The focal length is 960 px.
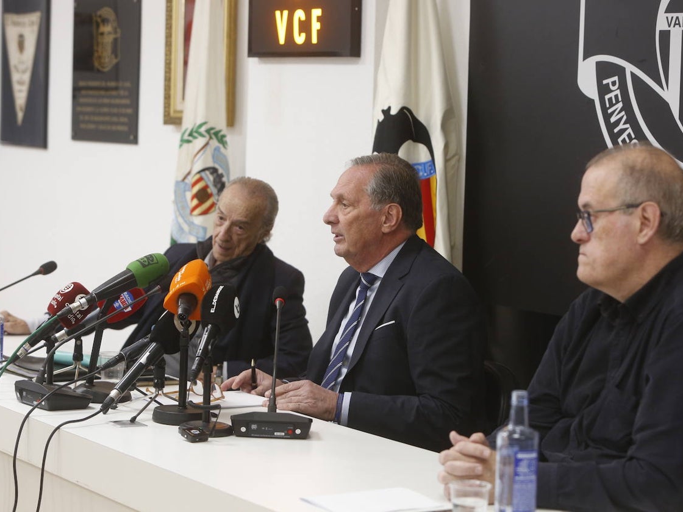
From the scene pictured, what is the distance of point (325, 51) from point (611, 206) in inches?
85.1

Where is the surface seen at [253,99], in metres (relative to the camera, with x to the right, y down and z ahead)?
(-0.40, -0.71, 4.36)

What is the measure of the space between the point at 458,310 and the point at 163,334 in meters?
0.86

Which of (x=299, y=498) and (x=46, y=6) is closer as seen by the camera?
(x=299, y=498)

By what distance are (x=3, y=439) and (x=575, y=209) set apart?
202 cm

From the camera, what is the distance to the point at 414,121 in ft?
11.9

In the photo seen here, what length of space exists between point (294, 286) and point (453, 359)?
3.85ft

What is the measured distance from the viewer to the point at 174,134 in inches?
204

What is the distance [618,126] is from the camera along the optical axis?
3290 millimetres

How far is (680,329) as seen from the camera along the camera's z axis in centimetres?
190

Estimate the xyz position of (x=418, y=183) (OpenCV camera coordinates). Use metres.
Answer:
(0.25, -0.23, 3.10)

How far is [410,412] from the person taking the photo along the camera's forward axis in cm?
269

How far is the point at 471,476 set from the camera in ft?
6.07

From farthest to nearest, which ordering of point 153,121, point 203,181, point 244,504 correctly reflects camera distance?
point 153,121
point 203,181
point 244,504

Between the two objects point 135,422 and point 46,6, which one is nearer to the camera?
point 135,422

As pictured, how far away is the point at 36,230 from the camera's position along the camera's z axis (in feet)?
20.9

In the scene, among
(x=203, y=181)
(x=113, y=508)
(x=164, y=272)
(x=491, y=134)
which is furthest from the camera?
(x=203, y=181)

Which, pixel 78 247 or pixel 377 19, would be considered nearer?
pixel 377 19

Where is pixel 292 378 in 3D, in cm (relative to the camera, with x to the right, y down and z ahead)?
(-17, 42, 332)

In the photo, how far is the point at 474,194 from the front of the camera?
375 cm

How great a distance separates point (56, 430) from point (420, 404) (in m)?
0.98

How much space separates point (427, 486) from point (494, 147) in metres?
1.98

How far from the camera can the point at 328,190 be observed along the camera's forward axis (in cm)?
407
